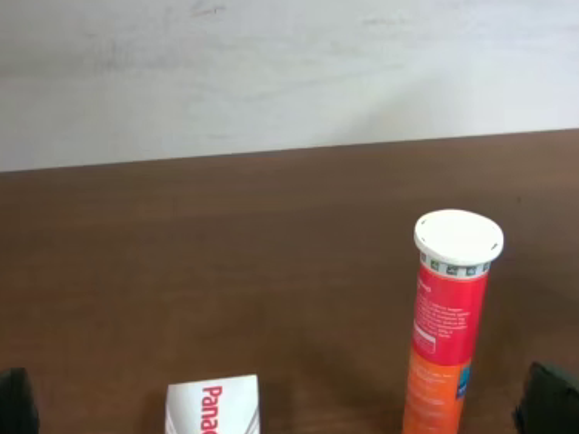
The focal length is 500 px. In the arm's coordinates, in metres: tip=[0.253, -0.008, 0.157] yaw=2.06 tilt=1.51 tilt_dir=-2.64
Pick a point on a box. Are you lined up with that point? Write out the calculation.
Box: at (210, 406)
Spot straight below the gripper: below the image
Error right in the image ≈ -0.044 m
Error up in the image ≈ 0.111 m
Image right, in the arm's axes = (cos(yaw), sin(yaw)) = (cos(2.06), sin(2.06)) = (-0.470, 0.883)
Image up, in the arm's axes = (-sin(yaw), cos(yaw)) = (-0.883, -0.470)
Move = error right × image right + error up × image up = -0.044 × (-0.470, 0.883) + 0.111 × (-0.883, -0.470) = (-0.077, -0.091) m
Target = tip + move = (0.253, -0.008) + (-0.077, -0.091) = (0.176, -0.099) m
Length of the move = √((-0.077)² + (-0.091)²) = 0.119 m
Lined up (within 0.02 m)? 0.119 ≥ 0.02, so no
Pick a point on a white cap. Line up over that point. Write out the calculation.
White cap: at (457, 237)
Spot straight below the gripper: below the image
Error right in the image ≈ 0.069 m
Error up in the image ≈ 0.104 m
Image right, in the arm's axes = (cos(yaw), sin(yaw)) = (cos(2.06), sin(2.06)) = (-0.470, 0.883)
Image up, in the arm's axes = (-sin(yaw), cos(yaw)) = (-0.883, -0.470)
Move = error right × image right + error up × image up = 0.069 × (-0.470, 0.883) + 0.104 × (-0.883, -0.470) = (-0.124, 0.012) m
Target = tip + move = (0.253, -0.008) + (-0.124, 0.012) = (0.129, 0.004) m
Length of the move = √((-0.124)² + 0.012²) = 0.125 m
Lined up before the move (within 0.02 m)? 0.125 ≥ 0.02, so no
